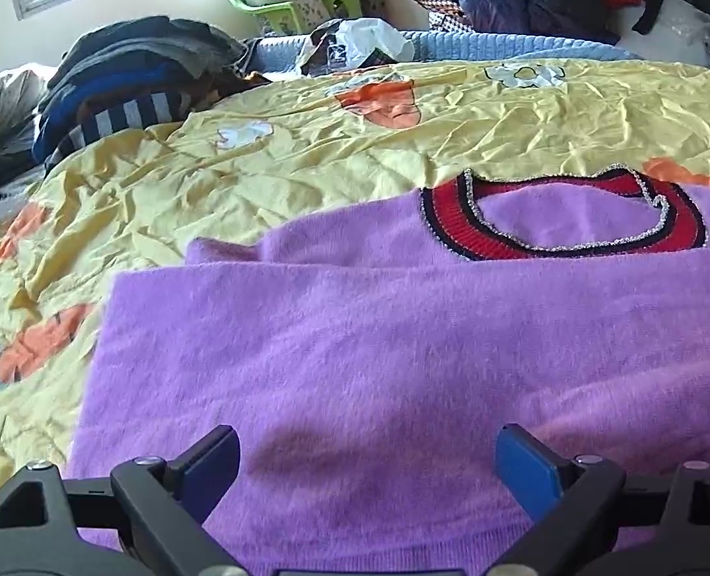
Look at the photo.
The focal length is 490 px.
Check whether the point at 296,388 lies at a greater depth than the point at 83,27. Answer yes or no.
no
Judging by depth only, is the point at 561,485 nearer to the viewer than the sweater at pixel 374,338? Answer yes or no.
yes
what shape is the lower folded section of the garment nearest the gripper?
It's roughly rectangular.
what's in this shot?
A folded purple sweater lies on a bed with a yellow patterned sheet, with black gripper fingers in front and piles of clothes behind.
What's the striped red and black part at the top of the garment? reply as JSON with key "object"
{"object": "neckline"}
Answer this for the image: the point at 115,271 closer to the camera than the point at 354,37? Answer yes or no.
yes
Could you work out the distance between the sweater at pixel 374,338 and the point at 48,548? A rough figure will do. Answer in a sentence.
The sweater at pixel 374,338 and the point at 48,548 are 6 inches apart.
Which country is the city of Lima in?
Lima is in Peru.
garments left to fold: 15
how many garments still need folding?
There are 15 garments left to fold.
